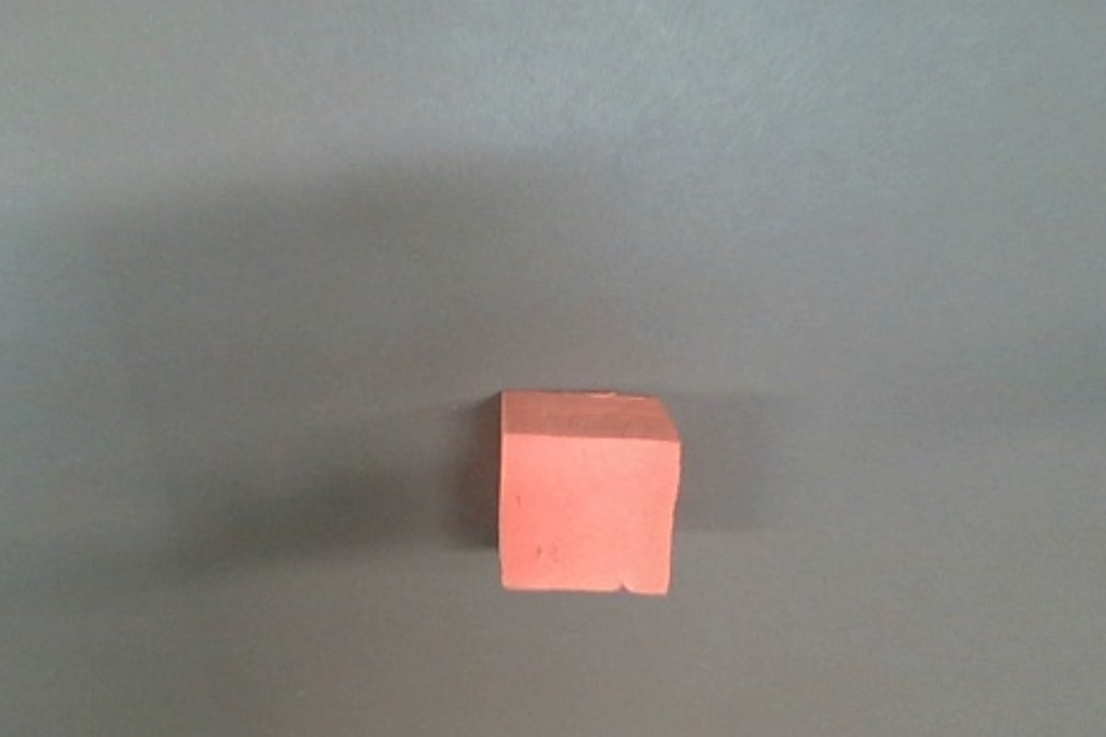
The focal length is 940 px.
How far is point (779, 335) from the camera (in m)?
0.363
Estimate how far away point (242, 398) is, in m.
0.374
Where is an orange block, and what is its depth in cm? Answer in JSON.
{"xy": [586, 497], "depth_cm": 32.9}
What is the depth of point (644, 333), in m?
0.364
